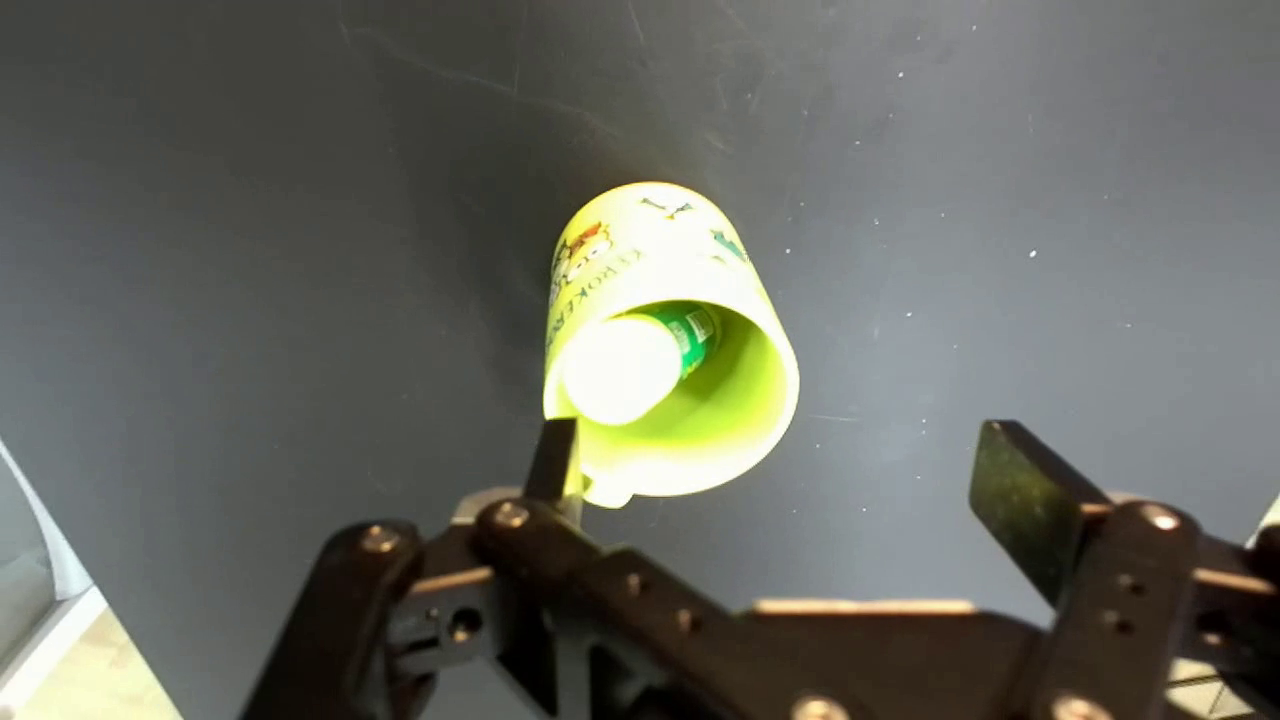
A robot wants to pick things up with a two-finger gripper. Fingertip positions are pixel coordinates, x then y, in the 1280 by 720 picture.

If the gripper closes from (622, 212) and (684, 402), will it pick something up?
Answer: Yes

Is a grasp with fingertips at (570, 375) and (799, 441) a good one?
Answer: No

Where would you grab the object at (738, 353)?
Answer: [[561, 422], [807, 340]]

